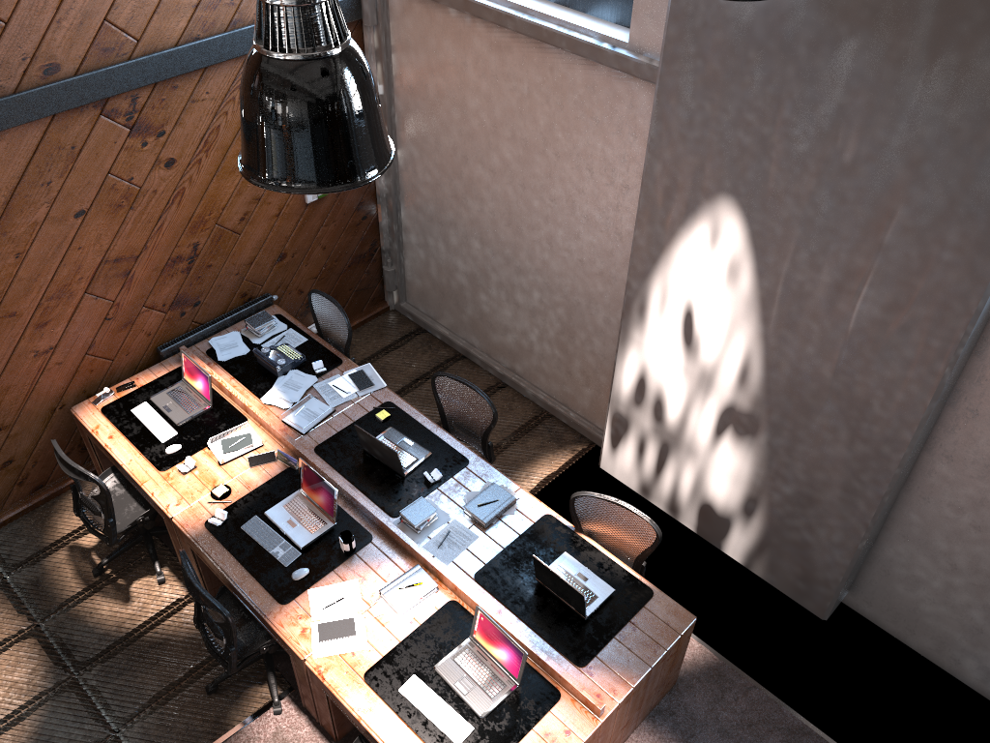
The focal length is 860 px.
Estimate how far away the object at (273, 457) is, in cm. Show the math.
Opposite edges: (248, 457), (298, 460)
Physical span ≈ 32.7 cm
Apparent span = sqrt((298 - 248)^2 + (460 - 457)^2) = 50 px
Depth = focal length * physical span / apparent span = 860 * 32.7 / 50 = 562.4 cm
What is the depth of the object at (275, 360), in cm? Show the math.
Opposite edges: (258, 362), (304, 356)
Physical span ≈ 34.3 cm
Apparent span = sqrt((304 - 258)^2 + (362 - 356)^2) = 46 px
Depth = focal length * physical span / apparent span = 860 * 34.3 / 46 = 641.3 cm
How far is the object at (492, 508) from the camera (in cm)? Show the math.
Opposite edges: (473, 520), (507, 488)
Physical span ≈ 29.9 cm
Apparent span = sqrt((507 - 473)^2 + (520 - 488)^2) = 47 px
Depth = focal length * physical span / apparent span = 860 * 29.9 / 47 = 547.1 cm
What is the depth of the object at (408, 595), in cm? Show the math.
Opposite edges: (390, 607), (427, 572)
Physical span ≈ 28.9 cm
Apparent span = sqrt((427 - 390)^2 + (607 - 572)^2) = 51 px
Depth = focal length * physical span / apparent span = 860 * 28.9 / 51 = 487.3 cm
